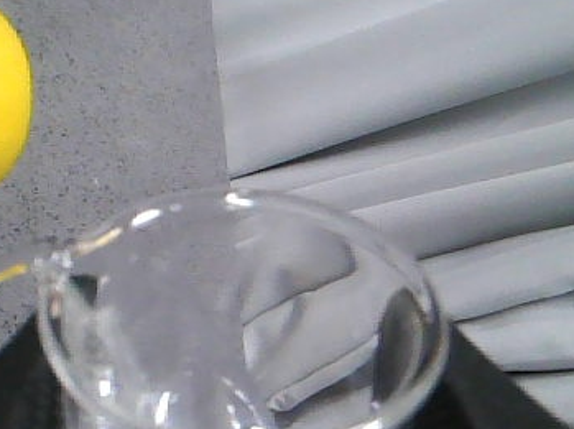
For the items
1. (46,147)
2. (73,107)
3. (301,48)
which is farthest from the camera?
(301,48)

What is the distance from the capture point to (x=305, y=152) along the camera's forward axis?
656mm

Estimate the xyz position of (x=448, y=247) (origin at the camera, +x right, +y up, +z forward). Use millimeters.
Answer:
(117, -23, 601)

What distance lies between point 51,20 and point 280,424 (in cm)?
37.8

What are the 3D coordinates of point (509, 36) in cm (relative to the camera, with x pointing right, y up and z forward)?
(16.3, 13.1, 59.3)

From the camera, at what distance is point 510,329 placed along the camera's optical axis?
0.543 meters

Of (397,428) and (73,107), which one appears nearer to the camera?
(397,428)

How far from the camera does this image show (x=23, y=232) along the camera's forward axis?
0.402 m

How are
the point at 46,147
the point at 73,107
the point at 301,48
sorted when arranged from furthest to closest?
the point at 301,48 > the point at 73,107 > the point at 46,147

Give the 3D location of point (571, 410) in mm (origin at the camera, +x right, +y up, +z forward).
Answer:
(175, -119, 525)

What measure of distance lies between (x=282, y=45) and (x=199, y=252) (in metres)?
0.565

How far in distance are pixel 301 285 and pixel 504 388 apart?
0.041 meters

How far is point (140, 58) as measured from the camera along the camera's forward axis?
1.802 feet

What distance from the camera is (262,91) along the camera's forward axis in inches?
26.24

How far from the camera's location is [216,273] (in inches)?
5.04

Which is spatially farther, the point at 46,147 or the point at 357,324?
the point at 46,147

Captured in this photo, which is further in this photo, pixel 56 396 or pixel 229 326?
pixel 229 326

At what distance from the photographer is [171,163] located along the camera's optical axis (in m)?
0.564

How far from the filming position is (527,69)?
1.959 ft

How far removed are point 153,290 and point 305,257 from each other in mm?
24

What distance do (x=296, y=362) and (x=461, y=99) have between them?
0.514m

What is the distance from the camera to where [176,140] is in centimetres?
58.1

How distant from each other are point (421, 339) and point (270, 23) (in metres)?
0.613
